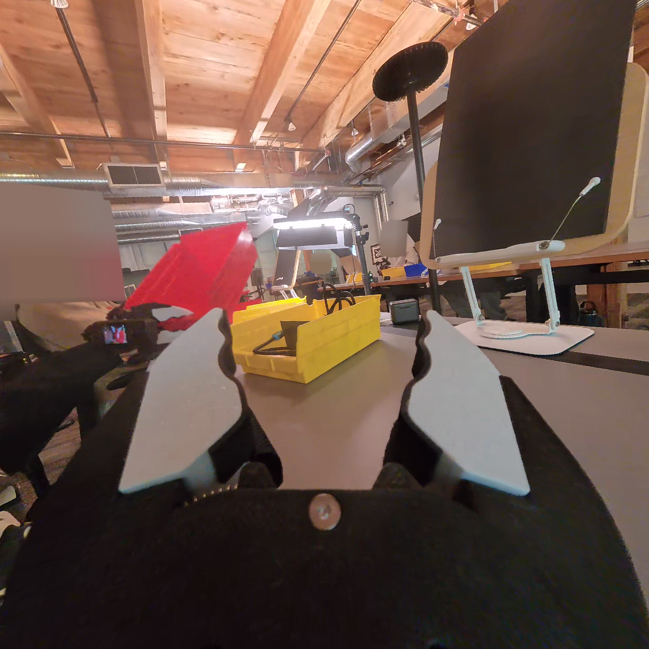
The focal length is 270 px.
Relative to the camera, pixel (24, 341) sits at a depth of eighty-six centimetres.
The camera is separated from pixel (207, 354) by nine centimetres.
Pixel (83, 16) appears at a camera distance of two hundred thirty-eight centimetres.
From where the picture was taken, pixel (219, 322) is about eleven centimetres away.
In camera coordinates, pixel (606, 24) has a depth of thirty-five centimetres.
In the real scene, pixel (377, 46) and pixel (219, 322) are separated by four hundred sixty-five centimetres, point to point.
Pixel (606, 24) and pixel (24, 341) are one hundred forty-seven centimetres apart.
